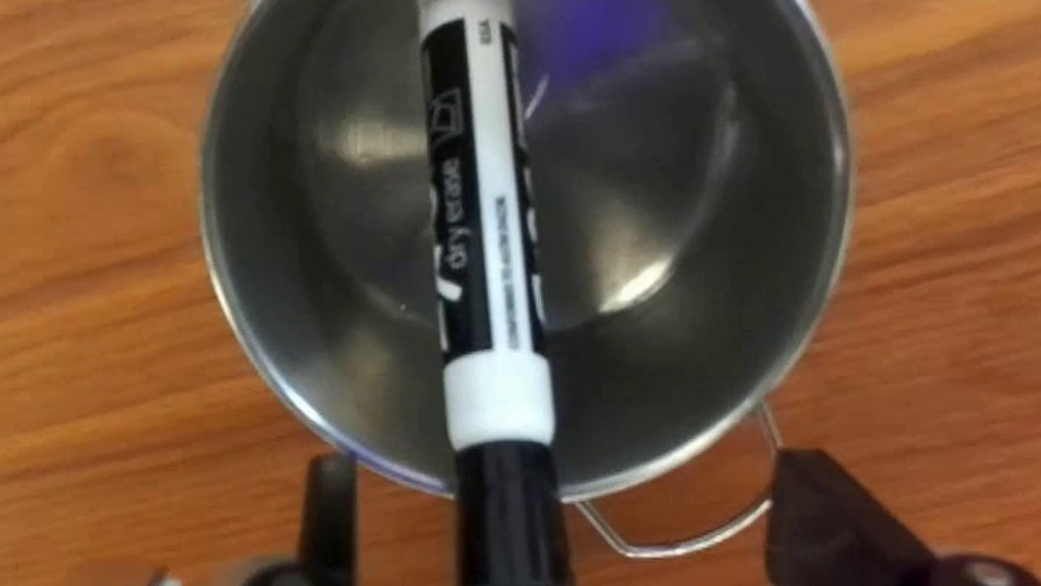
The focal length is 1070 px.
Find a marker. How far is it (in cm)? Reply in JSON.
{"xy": [487, 213], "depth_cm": 18.3}
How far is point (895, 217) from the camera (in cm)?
22.8
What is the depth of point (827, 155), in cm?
15.1
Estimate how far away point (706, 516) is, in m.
0.258
